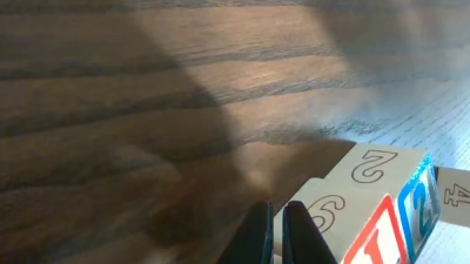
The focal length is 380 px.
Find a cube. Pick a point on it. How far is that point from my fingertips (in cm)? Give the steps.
Where the fingertips would meet: at (271, 219), depth ≈ 9.5 cm
Cube: at (378, 168), depth ≈ 13.6 cm
Forward = object depth − fingertip depth = 13.6 − 9.5 = 4.1 cm
Right of the fingertips ≈ 3.8 cm
Down from the fingertips ≈ -0.4 cm
Total distance = √(forward² + right² + down²) = √(4.1² + 3.8² + (-0.4)²) = 5.6 cm
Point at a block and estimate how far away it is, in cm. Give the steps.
Position in the image: (464, 184)
Opposite edges: (458, 224), (465, 170)
Size in the image = √((465 − 458)² + (224 − 170)²) = 54 px
Actual size ≈ 3.0 cm
Distance = focal length × actual size / size in the image = 380 × 3.0 / 54 = 21.1 cm
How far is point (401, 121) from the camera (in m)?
0.189
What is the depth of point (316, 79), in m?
0.140
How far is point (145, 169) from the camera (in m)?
0.091
